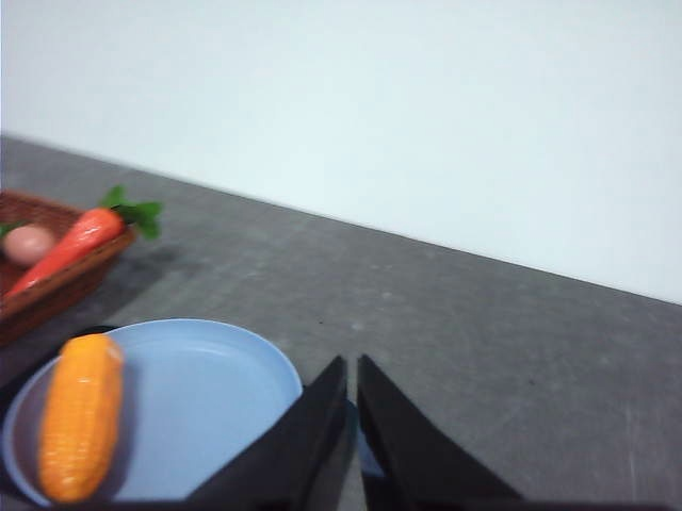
depth from camera for the point at x=366, y=184
A rough figure will do. Reply in plain English. Around 74 cm.
The point at x=628, y=460 or the point at x=408, y=342: which one is farther away from the camera? Reply in plain English. The point at x=408, y=342 lies farther out.
In this picture, how far from the camera is the point at x=312, y=61? A rough figure will do. Reply in plain English. Approximately 69 cm.
Say how far the point at x=257, y=267 is from the point at x=192, y=97. A rough figure will do. Reply in plain English. The distance is about 34 cm.
Checking: how far is the point at x=192, y=97 from my camera right now? A rough figure will do. Reply in plain English. The point at x=192, y=97 sits about 76 cm away.
Depth of the point at x=360, y=264 from the viewer? A rough figure will do. Reply in plain English. It's 66 cm away.
